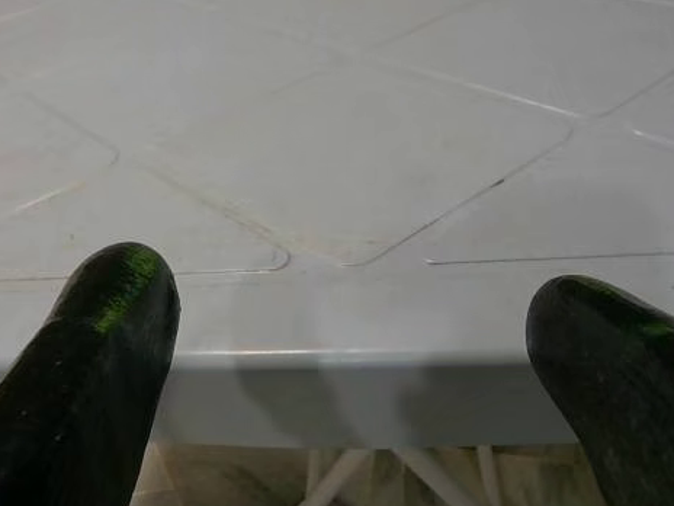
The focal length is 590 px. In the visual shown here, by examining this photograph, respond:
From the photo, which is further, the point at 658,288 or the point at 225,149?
the point at 225,149

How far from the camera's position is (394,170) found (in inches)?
7.59

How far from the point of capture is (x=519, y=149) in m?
0.194

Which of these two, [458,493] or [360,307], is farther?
[458,493]

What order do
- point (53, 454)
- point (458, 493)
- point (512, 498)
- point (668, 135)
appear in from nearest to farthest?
point (53, 454) < point (668, 135) < point (458, 493) < point (512, 498)

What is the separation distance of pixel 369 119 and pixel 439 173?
4.2 cm

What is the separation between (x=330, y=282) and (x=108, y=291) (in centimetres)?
8.5

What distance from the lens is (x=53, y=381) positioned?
63mm

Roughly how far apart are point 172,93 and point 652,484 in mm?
231

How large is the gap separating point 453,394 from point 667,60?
0.168 metres

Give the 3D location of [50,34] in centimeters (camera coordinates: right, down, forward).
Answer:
(-15.9, -12.1, 32.7)

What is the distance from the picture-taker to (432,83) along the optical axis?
0.233m

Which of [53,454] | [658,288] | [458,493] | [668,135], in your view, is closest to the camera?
[53,454]

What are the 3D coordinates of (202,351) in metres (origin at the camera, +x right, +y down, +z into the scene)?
(-0.033, 0.024, 0.145)

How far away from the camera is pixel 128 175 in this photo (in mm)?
209

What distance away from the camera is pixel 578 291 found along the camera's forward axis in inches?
3.62

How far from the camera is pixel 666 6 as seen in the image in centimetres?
26.3

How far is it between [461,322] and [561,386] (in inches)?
1.92

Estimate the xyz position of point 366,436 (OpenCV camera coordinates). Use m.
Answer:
(0.008, 0.048, 0.153)

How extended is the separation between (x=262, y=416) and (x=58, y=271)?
3.04 inches

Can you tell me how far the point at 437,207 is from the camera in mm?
177

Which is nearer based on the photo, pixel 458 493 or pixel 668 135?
pixel 668 135

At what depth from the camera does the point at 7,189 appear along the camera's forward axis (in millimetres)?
212
